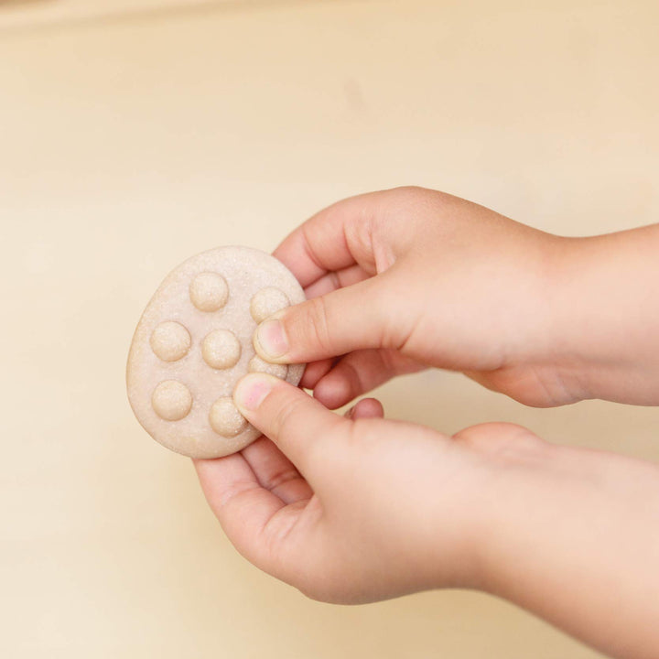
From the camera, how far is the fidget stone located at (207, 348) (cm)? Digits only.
30.1
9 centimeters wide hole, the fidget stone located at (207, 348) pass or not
yes
